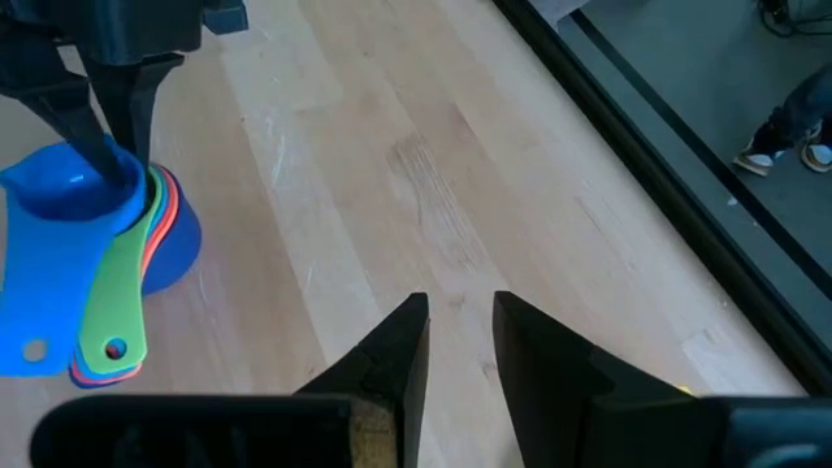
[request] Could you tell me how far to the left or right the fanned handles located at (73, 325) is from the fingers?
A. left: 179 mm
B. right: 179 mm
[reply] A
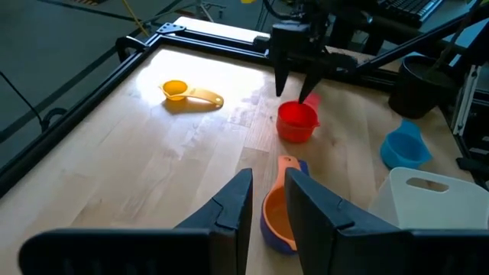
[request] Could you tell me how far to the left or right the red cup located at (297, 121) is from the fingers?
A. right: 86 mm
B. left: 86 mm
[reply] A
